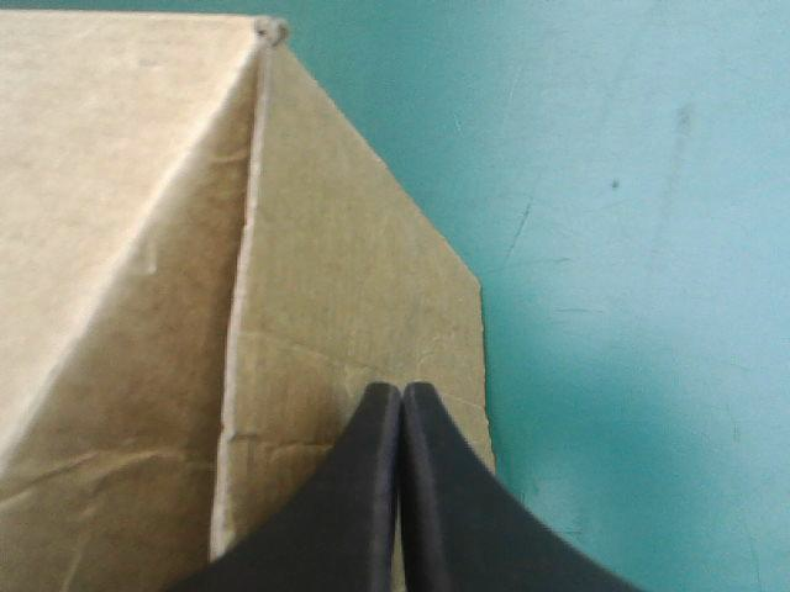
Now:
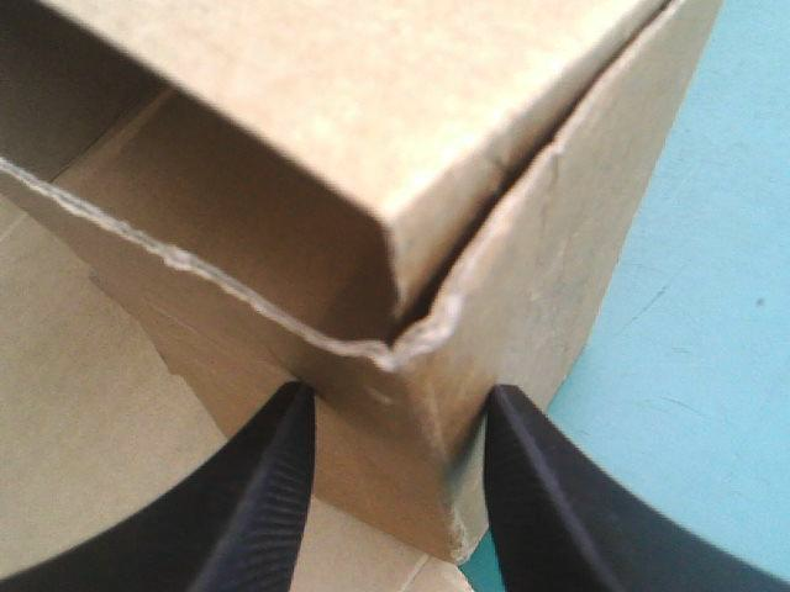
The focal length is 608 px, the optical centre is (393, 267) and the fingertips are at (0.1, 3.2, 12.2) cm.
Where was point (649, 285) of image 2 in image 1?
[514, 210]
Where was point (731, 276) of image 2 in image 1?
[583, 170]
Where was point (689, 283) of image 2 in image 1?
[548, 192]
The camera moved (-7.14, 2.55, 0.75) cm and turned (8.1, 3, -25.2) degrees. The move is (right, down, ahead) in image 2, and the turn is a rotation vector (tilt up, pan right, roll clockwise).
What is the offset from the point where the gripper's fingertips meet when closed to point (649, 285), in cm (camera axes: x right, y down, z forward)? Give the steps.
In image 1: (514, 210)
Lens distortion: small
Corrected for the turn = (514, 210) rotated by (-8.1, -3, 25.2) degrees = (476, 343)
Disparity in x = 476 - 649 = -173 px
Pixels from centre = 476 - 393 = 83 px
Depth = (focal length * move right - pixels from centre * move ahead) / disparity = (608 * (-7.14) - 83 * 0.75) / (-173) = (-4341.12 - 62.25) / (-173) = -4403.37 / (-173) = 25.5 cm
Right of the camera = (x - centre x) * depth / focal length = (649 - 393) * 25.5 / 608 = 10.7 cm
Down from the camera = (y - centre y) * depth / focal length = (285 - 267) * 25.5 / 608 = 0.8 cm
Offset = (right, down, depth) - fingertips = (10.7, 0.8, 25.5) - (0.1, 3.2, 12.2) = (10.6, -2.4, 13.3) cm
Is that point where the fingertips would close? no
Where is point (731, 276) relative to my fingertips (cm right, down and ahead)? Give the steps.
In image 1: (583, 170)
Lens distortion: small
Corrected for the turn = (583, 170) rotated by (-8.1, -3, 25.2) degrees = (553, 336)
Disparity in x = 553 - 731 = -178 px
Pixels from centre = 553 - 393 = 160 px
Depth = (focal length * move right - pixels from centre * move ahead) / disparity = (608 * (-7.14) - 160 * 0.75) / (-178) = (-4341.12 - 120) / (-178) = -4461.12 / (-178) = 25.1 cm
Right of the camera ≈ 13.8 cm
Down from the camera ≈ 0.4 cm
Offset = (right, down, depth) - fingertips = (13.8, 0.4, 25.1) - (0.1, 3.2, 12.2) = (13.7, -2.8, 12.9) cm
Is that point where the fingertips would close? no
